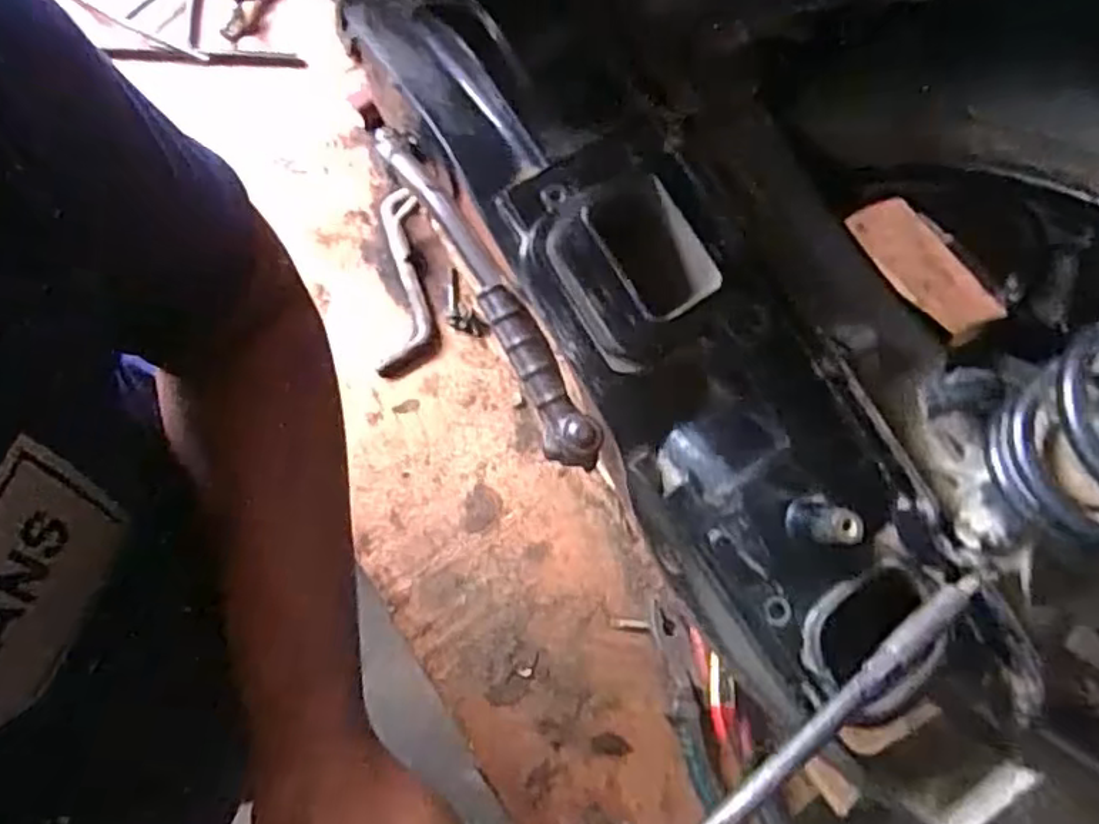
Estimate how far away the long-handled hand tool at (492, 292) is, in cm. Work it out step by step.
Edges: (398, 136), (587, 471)
Actual size parallel to the image plane ≈ 16.6 cm
Size in pixels = √((587 - 398)² + (471 - 136)²) = 385 px
Focal length ≈ 800 px
Depth = focal length × actual size / size in pixels = 800 × 16.6 / 385 = 34.5 cm
